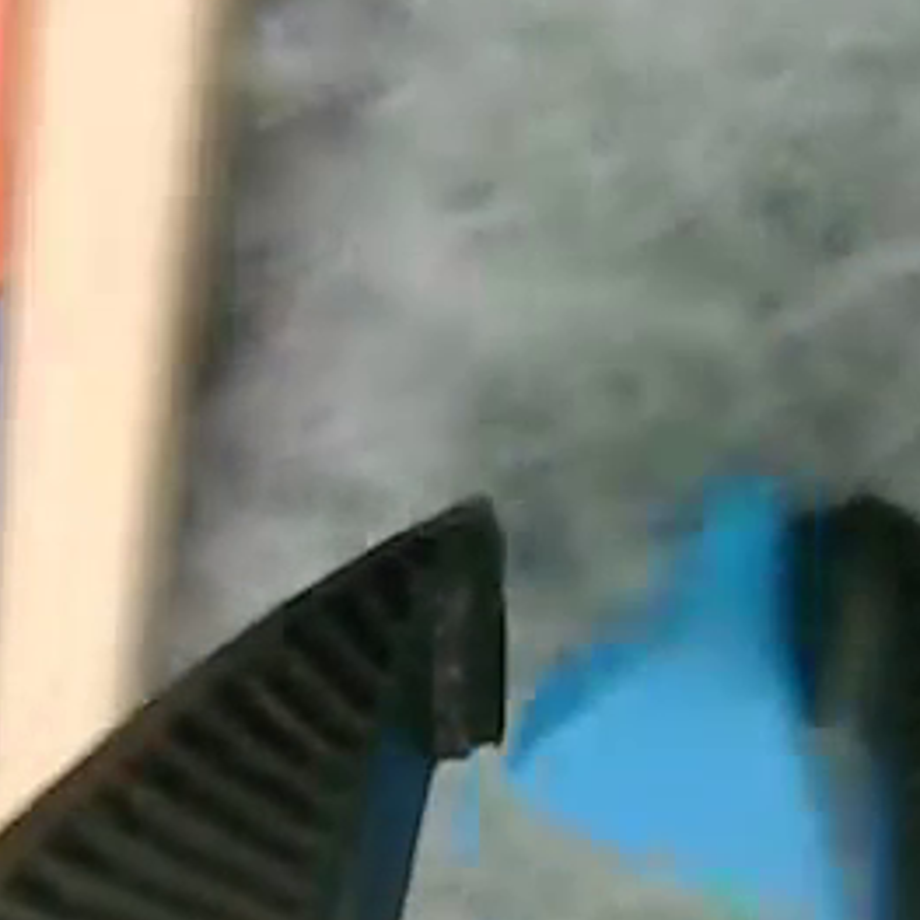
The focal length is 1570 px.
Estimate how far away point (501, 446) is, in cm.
11.8
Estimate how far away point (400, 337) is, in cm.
11.4
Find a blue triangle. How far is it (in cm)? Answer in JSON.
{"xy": [666, 743], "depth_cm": 12.0}
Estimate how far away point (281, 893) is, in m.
0.09
